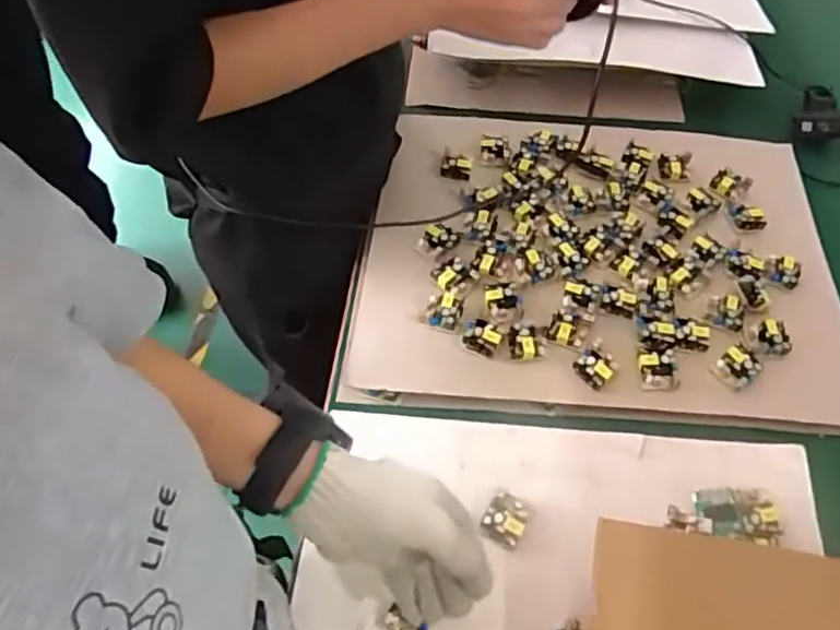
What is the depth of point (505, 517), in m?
0.535
